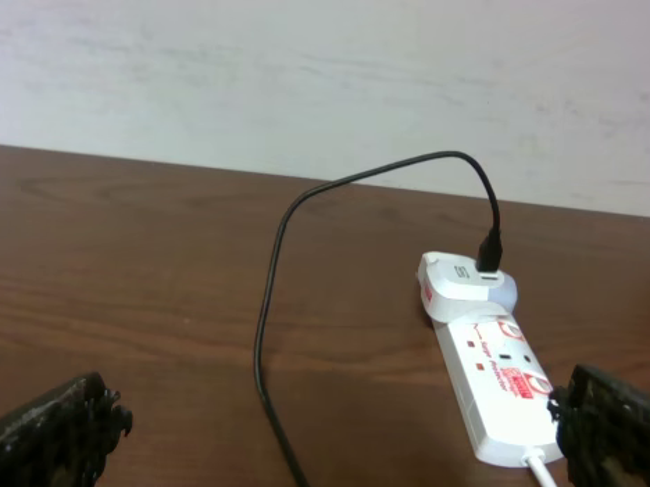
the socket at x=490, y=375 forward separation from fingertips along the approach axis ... 166 millimeters
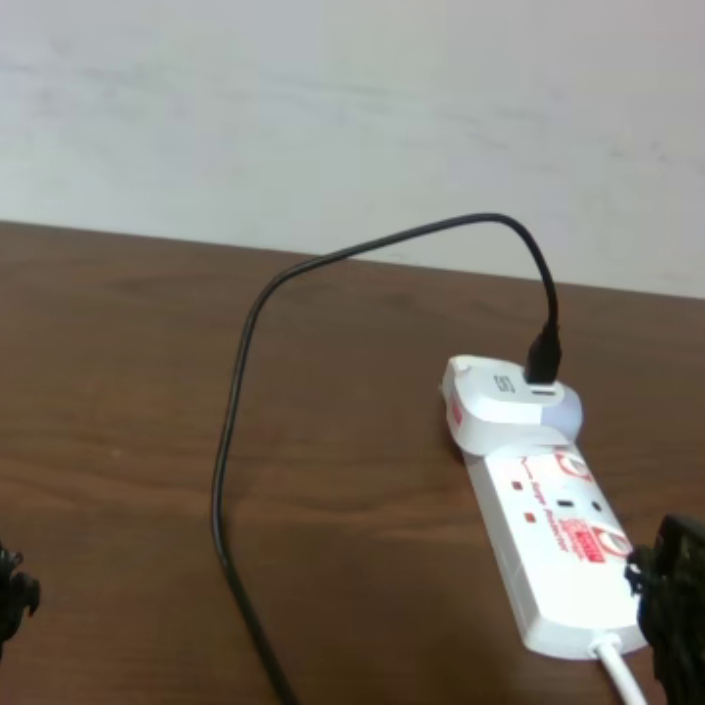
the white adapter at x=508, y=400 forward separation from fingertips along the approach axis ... 229 millimeters
